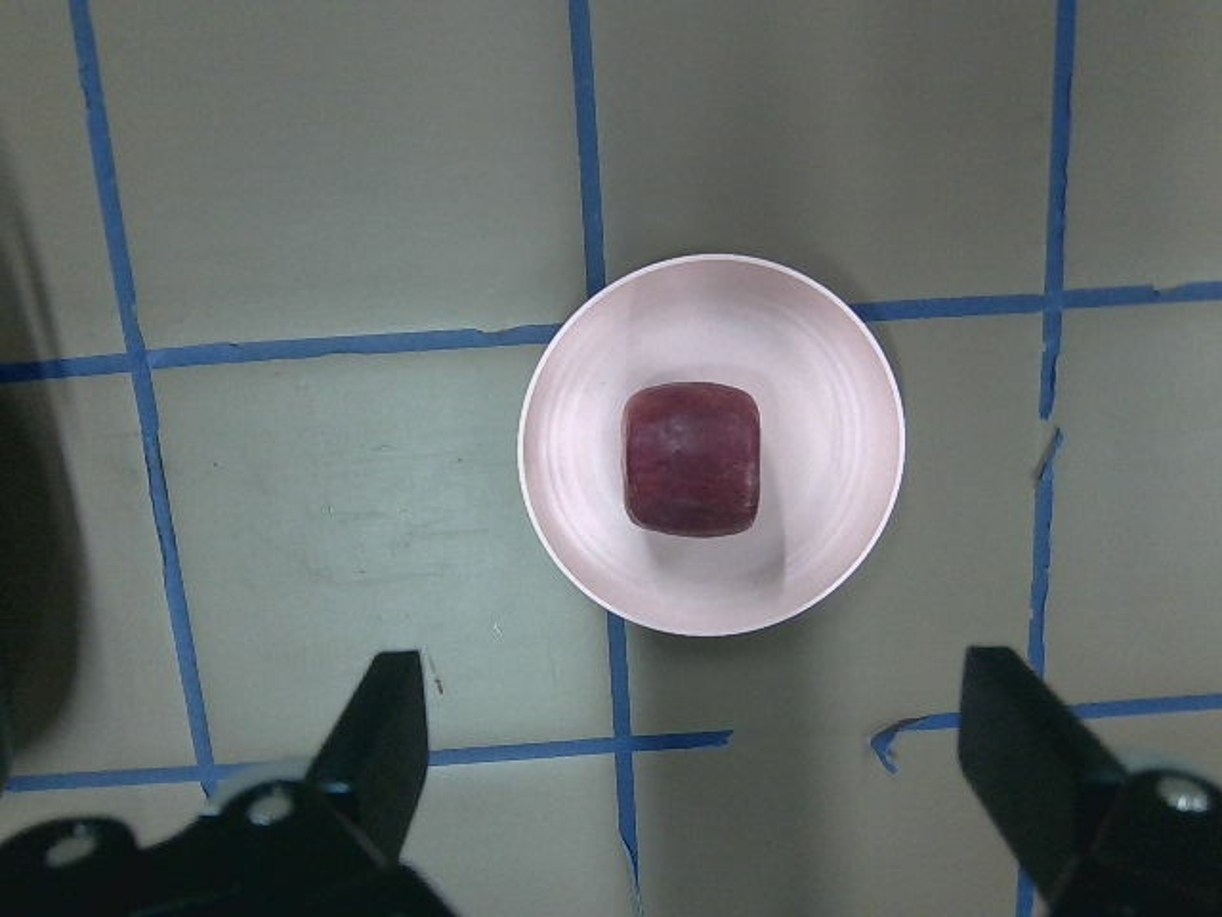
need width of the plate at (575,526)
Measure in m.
0.195 metres
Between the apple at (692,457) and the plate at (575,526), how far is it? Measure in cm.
9.9 centimetres
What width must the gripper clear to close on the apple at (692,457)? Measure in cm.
6.0 centimetres
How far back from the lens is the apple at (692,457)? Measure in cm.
39.8 centimetres
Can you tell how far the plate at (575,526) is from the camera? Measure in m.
0.472 metres
